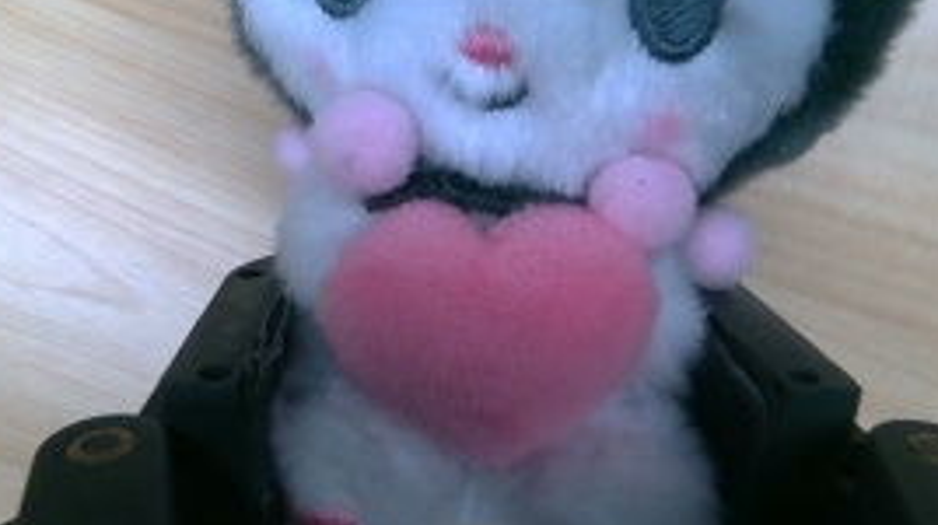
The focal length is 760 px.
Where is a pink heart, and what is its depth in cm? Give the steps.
Position in the image: (488, 323)
Edges: (372, 232), (611, 391)
Size in the image = sqrt((611 - 372)^2 + (391 - 232)^2) = 287 px
Actual size: about 2.7 cm
Distance = focal length * actual size / size in the image = 760 * 2.7 / 287 = 7.1 cm
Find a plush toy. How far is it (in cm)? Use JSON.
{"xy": [554, 43], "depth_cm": 6.8}
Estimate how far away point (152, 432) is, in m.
0.071
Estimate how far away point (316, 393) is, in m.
0.081
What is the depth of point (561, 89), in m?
0.069
